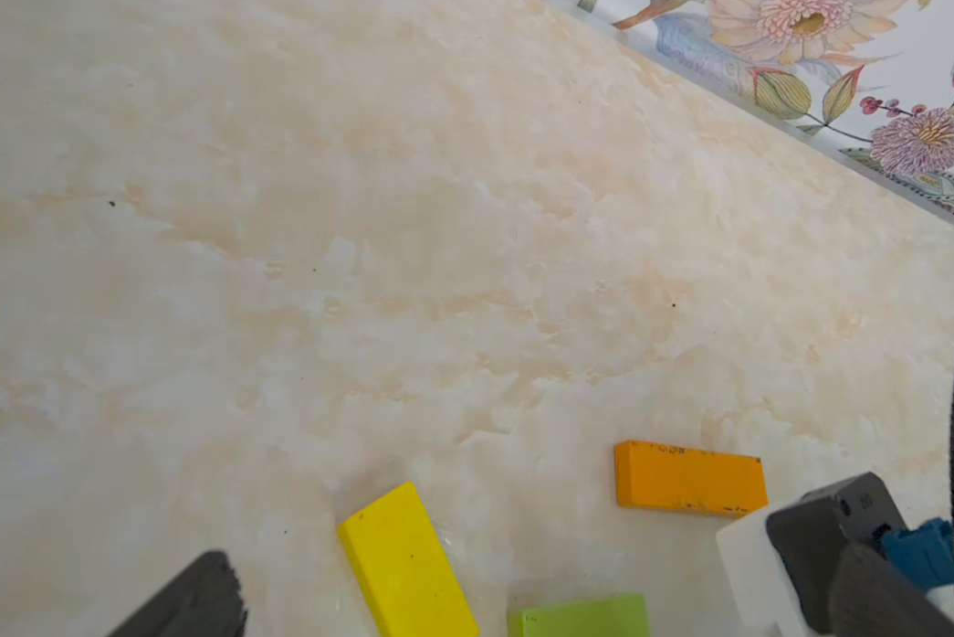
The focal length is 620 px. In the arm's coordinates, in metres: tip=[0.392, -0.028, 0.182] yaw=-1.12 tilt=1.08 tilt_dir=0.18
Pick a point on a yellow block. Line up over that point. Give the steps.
Yellow block: at (398, 559)
Spot straight below the gripper: (328, 617)
Offset right in the image: about 0.020 m
Offset up in the image: about 0.018 m
Image right, in the arm's axes = (cos(yaw), sin(yaw)) = (cos(-1.12), sin(-1.12)) = (0.436, -0.900)
Image up, in the arm's axes = (-sin(yaw), cos(yaw)) = (0.900, 0.436)
Move = offset right * image right + offset up * image up = 0.020 * (0.436, -0.900) + 0.018 * (0.900, 0.436) = (0.025, -0.010) m
Goal = tip + move = (0.392, -0.028) + (0.025, -0.010) = (0.417, -0.038) m
Distance to move = sqrt(0.025^2 + (-0.010)^2) = 0.027 m
Lined up before moving (within 0.02 m)? 0.027 >= 0.02, so no
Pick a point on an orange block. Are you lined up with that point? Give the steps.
Orange block: at (672, 479)
Spot straight below the gripper: (328, 617)
Offset right in the image: about 0.151 m
Offset up in the image: about 0.057 m
Image right, in the arm's axes = (cos(yaw), sin(yaw)) = (cos(-1.12), sin(-1.12)) = (0.436, -0.900)
Image up, in the arm's axes = (-sin(yaw), cos(yaw)) = (0.900, 0.436)
Move = offset right * image right + offset up * image up = 0.151 * (0.436, -0.900) + 0.057 * (0.900, 0.436) = (0.117, -0.111) m
Goal = tip + move = (0.392, -0.028) + (0.117, -0.111) = (0.509, -0.139) m
Distance to move = sqrt(0.117^2 + (-0.111)^2) = 0.161 m
Lined up (within 0.02 m)? 0.161 >= 0.02, so no
